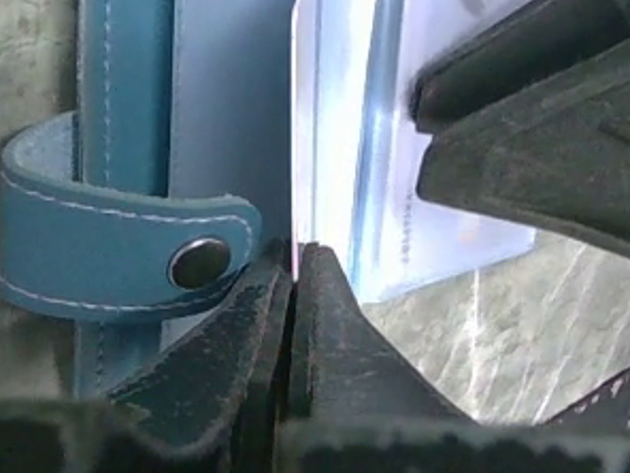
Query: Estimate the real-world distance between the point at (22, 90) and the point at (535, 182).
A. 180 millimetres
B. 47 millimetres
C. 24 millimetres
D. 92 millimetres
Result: D
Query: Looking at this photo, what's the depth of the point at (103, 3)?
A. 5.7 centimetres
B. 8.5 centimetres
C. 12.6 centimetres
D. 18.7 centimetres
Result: C
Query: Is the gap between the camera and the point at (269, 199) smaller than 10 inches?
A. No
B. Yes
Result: B
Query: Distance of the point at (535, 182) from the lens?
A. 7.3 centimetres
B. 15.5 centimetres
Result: B
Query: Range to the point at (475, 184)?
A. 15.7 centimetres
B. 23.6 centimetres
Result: A
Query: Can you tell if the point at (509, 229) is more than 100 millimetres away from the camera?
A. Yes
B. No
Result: A
